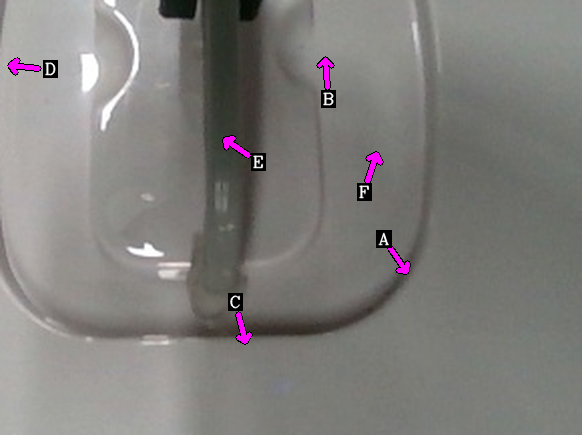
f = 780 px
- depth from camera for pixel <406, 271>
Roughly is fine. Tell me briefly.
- The camera is separated from pixel <406, 271> by 8 in.
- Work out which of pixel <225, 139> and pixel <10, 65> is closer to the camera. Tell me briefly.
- Of pixel <225, 139> and pixel <10, 65>, the lower depth value goes to pixel <225, 139>.
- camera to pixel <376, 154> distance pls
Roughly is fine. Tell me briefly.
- From where the picture was taken, pixel <376, 154> is about 8 in away.
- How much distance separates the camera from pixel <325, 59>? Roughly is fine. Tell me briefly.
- Along the camera's viewing axis, pixel <325, 59> is 8 in out.
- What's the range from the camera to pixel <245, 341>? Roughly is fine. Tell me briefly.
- Pixel <245, 341> is at a depth of 7 in.
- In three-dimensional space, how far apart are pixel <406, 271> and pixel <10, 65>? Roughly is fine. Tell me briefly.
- The segment joining pixel <406, 271> and pixel <10, 65> has a length of 5 in.
